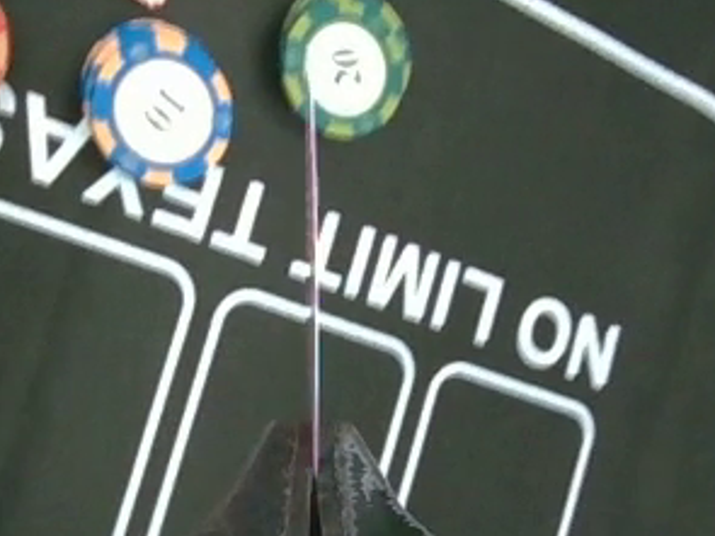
Given the surface at <124, 292> and the surface at <713, 112>, return the one farther from the camera. -> the surface at <713, 112>
Between the surface at <233, 396> and the surface at <645, 522>, what's closest to the camera? -> the surface at <233, 396>
At what distance from the camera does the surface at <628, 54> appear? -> 15.2 in
Distance of the surface at <93, 69> from the lens? -> 11.1 in
Check: the surface at <483, 348> nearer than 9 in to camera? (Y/N) -> N
